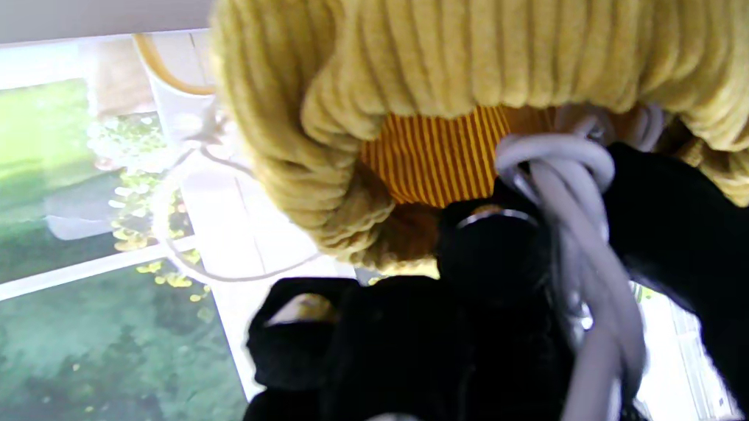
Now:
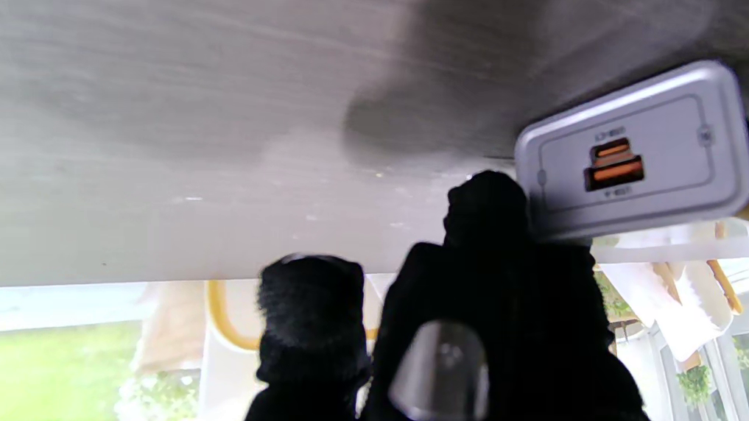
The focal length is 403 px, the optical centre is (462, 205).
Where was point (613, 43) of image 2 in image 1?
out of view
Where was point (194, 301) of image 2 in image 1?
[130, 58]
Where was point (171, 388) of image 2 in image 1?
[134, 128]
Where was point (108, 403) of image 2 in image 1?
[81, 142]
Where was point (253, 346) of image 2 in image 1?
[200, 92]
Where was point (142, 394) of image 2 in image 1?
[109, 133]
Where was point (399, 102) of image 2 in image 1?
out of view
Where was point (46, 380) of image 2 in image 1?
[16, 128]
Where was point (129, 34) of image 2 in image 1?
out of view
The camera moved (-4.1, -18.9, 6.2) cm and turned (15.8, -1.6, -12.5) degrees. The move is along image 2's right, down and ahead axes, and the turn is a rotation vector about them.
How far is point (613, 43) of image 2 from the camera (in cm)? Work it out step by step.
Match in image 1: out of view, so can't triangulate
Depth by eye ≈ 7.0 cm
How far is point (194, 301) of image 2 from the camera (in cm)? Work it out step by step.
Match in image 1: (130, 58)
Lens distortion: small
With the camera's turn undone = (130, 58) rotated by (-15.8, 1.6, 12.5) degrees = (197, 117)
Parallax in y = 117 - 301 = -184 px
Pixels from centre = 117 - 205 = -88 px
Depth = (focal length * move down - pixels from centre * move ahead) / parallax = (403 * (-18.9) - (-88) * 6.2) / (-184) = (-7616.7 - (-545.6)) / (-184) = -7071.1 / (-184) = 38.4 cm
